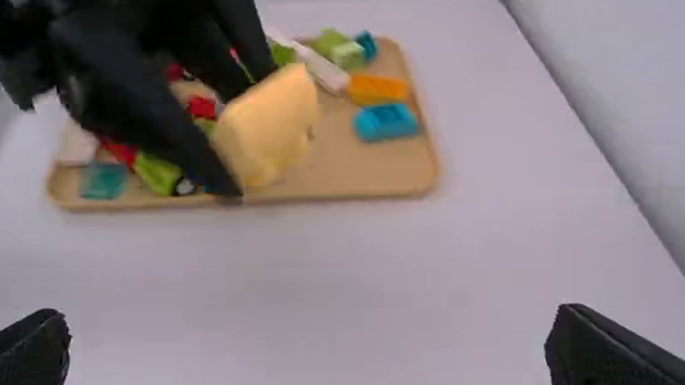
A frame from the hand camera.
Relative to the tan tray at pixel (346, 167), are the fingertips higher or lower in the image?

In the image, the fingertips appear lower than the tan tray at pixel (346, 167).

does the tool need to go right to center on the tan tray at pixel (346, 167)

Yes

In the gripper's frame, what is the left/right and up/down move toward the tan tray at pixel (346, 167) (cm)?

Go 3.5 cm right and 16.2 cm down.

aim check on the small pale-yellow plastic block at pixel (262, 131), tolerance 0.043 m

Yes

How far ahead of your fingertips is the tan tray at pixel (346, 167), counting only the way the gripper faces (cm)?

37.6 cm ahead.

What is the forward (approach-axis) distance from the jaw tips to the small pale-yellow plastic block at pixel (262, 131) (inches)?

3.1 in.

